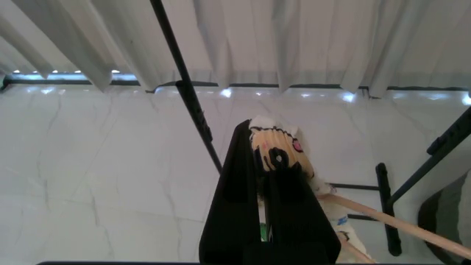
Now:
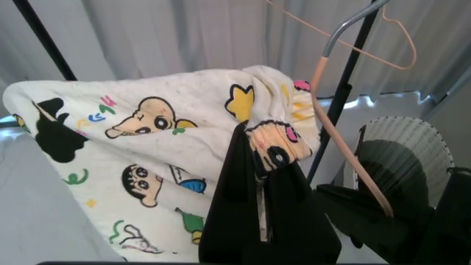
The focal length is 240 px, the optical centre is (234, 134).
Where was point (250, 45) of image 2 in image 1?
[356, 16]
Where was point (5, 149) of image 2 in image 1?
[111, 104]
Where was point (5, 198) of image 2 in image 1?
[109, 145]
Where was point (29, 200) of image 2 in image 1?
[125, 150]
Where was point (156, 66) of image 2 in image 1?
[245, 36]
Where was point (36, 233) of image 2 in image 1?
[129, 180]
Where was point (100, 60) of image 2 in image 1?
[193, 27]
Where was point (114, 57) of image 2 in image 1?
[206, 24]
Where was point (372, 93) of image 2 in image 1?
out of view
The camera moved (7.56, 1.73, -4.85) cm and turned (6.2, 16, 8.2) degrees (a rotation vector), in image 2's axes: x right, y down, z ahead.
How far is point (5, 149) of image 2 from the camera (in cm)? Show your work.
Same point in image 1: (111, 104)
Lens distortion: too large to triangulate
Depth by eye ≈ 143.9 cm
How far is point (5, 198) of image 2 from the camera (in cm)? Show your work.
Same point in image 1: (109, 145)
Lens distortion: too large to triangulate
Depth by eye ≈ 124.6 cm
